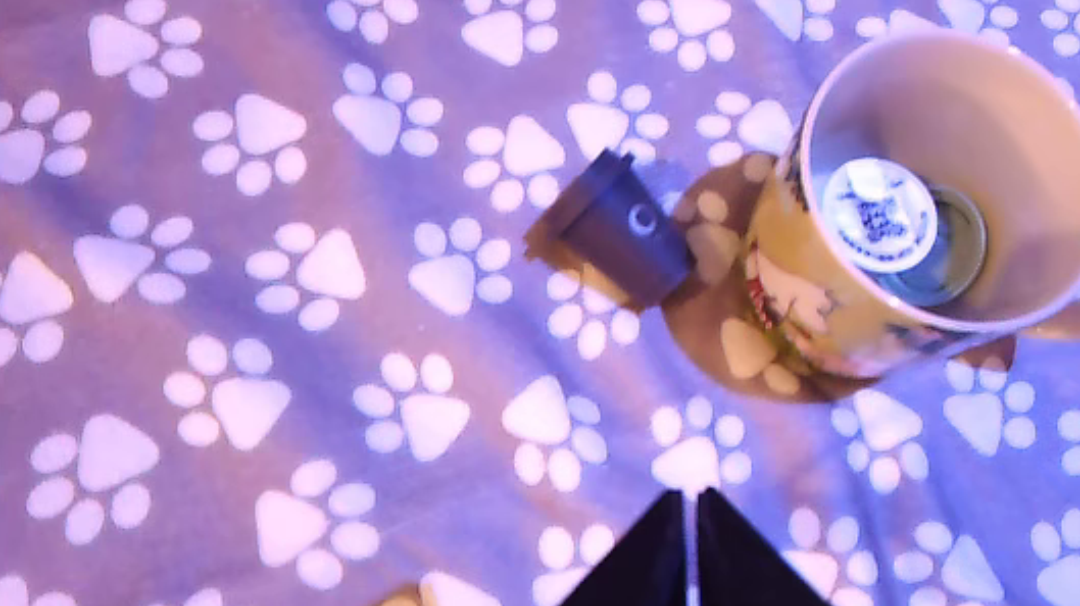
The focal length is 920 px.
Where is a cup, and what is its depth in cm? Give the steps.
Location: (956, 107)
Endpoints: (904, 34), (961, 351)
Apparent size = √((961 − 904)² + (351 − 34)²) = 322 px
Physical size ≈ 8.3 cm
Depth = focal length × physical size ÷ apparent size = 920 × 8.3 ÷ 322 = 23.7 cm
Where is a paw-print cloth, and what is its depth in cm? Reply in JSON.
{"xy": [325, 437], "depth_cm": 25.7}
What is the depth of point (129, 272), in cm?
26.0
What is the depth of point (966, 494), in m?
0.287
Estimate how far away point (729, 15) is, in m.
0.321
